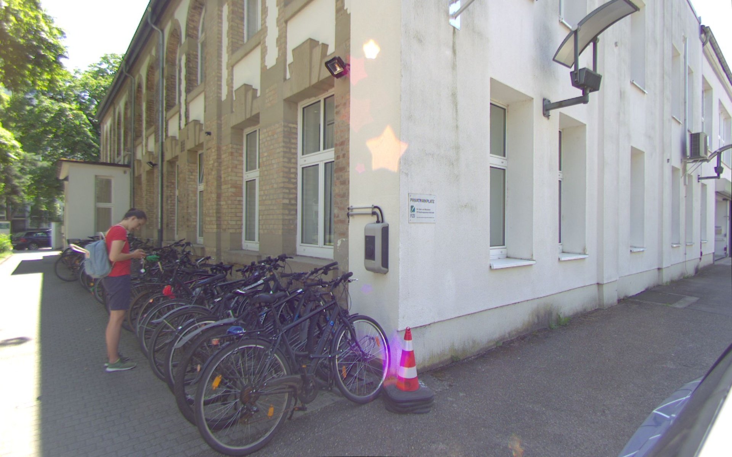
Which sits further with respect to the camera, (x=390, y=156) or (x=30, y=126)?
(x=30, y=126)

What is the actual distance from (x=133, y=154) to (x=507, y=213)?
48.8 feet

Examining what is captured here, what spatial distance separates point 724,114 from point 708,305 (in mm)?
18550

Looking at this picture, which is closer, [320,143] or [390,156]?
[390,156]

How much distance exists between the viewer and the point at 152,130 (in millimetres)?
12297

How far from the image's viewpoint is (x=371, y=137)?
156 inches

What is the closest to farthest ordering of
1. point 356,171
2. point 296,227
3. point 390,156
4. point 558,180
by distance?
point 390,156
point 356,171
point 296,227
point 558,180

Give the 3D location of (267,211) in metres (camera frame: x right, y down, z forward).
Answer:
(-1.50, -0.20, 6.07)

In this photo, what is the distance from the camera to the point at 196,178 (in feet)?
31.7

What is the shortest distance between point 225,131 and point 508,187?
5307 mm

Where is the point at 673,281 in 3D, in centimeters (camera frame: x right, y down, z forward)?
(858, 152, 1040)

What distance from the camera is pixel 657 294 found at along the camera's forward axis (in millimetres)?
8524

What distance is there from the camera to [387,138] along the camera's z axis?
12.5 ft

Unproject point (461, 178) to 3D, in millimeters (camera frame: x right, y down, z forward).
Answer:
(1146, -510, 4325)

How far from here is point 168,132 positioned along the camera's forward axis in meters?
11.1

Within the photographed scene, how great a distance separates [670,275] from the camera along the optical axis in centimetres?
1020

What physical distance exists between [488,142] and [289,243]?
3.23 m

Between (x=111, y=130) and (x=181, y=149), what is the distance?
41.8 feet

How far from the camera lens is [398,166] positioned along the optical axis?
12.1 feet

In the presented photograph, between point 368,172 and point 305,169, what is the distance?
2.14 m

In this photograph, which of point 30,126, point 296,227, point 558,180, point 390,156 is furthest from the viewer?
point 30,126

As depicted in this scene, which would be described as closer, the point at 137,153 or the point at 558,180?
the point at 558,180

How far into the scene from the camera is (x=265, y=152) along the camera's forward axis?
607cm
